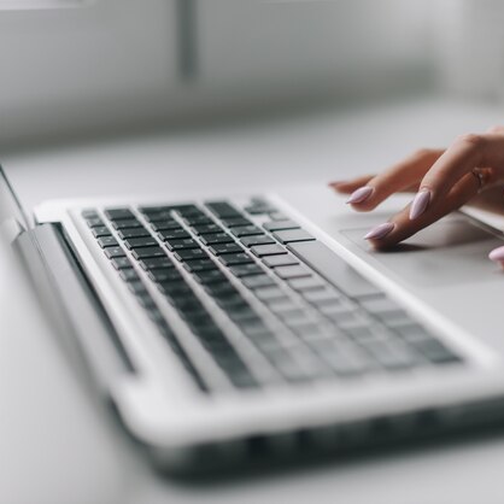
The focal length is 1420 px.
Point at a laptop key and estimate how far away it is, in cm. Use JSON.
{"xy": [334, 269], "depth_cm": 73.6}
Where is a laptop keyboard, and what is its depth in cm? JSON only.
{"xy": [258, 296], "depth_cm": 68.9}
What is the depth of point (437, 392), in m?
0.596
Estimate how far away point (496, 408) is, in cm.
61.1
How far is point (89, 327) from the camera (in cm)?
64.7
